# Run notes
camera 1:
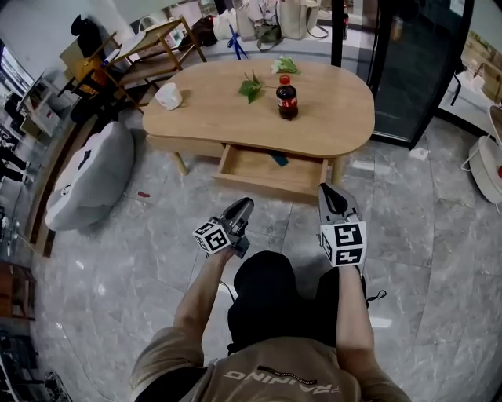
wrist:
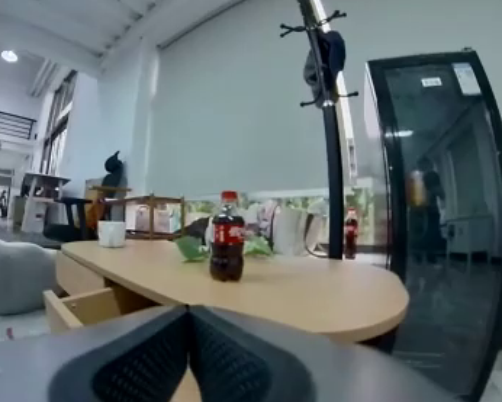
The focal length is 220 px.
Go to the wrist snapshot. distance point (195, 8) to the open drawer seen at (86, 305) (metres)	2.60
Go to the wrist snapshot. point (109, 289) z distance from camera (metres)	0.34
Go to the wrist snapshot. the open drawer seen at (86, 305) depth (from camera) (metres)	0.30
